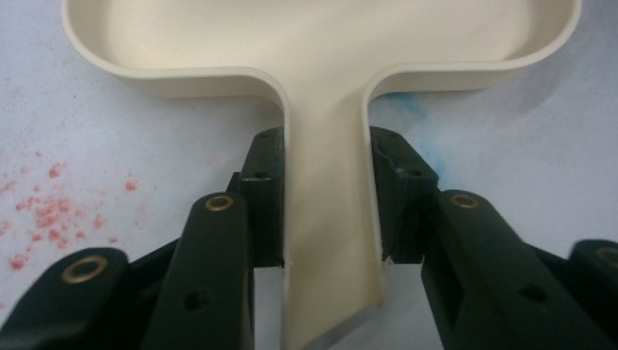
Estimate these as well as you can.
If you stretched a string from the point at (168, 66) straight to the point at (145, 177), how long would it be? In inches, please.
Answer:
About 1.7 in apart.
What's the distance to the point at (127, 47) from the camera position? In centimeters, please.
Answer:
I'd estimate 11.4 cm.
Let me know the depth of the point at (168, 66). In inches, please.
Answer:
Roughly 4.4 in.
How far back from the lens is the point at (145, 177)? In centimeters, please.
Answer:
The camera is 12.4 cm from the point at (145, 177).
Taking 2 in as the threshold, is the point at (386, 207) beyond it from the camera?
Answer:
yes
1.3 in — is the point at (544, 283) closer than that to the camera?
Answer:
no
